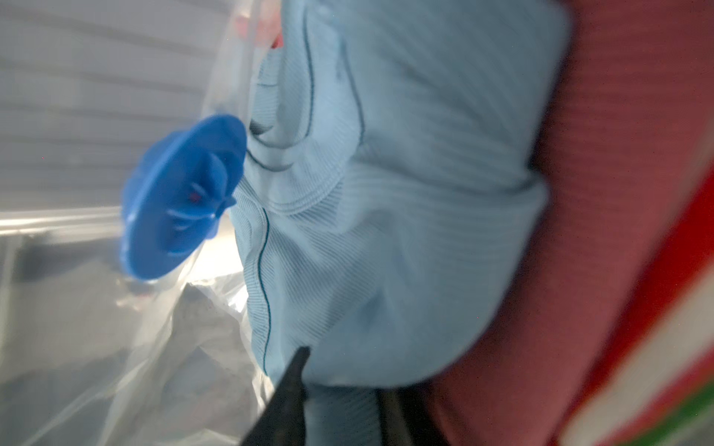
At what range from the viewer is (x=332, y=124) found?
7.7 cm

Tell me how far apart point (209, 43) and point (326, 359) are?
34.5cm

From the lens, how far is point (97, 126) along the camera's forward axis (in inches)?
13.35

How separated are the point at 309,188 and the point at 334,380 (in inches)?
2.39

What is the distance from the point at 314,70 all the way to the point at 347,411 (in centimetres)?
9.7

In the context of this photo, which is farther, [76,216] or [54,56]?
[76,216]

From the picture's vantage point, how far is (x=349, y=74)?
6.6 centimetres

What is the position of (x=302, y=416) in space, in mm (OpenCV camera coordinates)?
(-13, 53, 72)

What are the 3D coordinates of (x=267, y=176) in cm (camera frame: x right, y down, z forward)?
(-3.7, -1.9, 11.7)

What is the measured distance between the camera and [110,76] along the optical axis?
28.9 cm

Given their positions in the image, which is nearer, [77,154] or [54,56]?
[54,56]

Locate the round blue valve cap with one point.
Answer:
(181,196)

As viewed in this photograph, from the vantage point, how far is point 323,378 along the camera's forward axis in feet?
0.26

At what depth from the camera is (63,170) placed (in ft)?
1.26

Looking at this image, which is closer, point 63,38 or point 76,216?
point 63,38

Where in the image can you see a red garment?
[617,193]

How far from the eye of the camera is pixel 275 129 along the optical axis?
11.0 cm

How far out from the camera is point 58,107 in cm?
30.1
